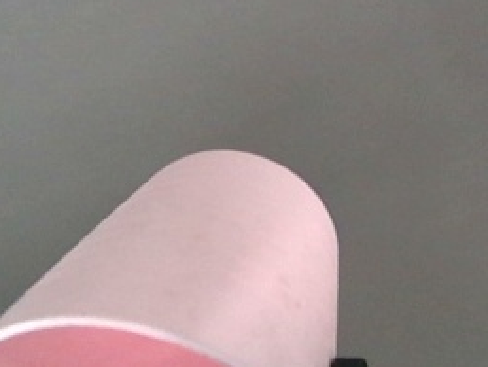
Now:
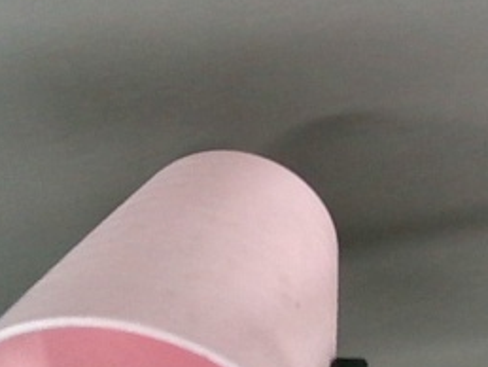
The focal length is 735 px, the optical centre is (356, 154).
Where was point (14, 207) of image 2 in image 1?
out of view
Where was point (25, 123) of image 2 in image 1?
out of view
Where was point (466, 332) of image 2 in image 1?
out of view
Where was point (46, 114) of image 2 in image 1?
out of view
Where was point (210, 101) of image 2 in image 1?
out of view
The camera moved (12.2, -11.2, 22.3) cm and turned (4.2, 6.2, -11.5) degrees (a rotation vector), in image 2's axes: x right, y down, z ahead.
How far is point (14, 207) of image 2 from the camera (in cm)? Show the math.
In image 1: out of view, so can't triangulate
Depth by eye ≈ 23.2 cm
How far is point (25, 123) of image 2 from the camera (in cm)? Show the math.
In image 1: out of view, so can't triangulate
Depth by eye ≈ 22.2 cm
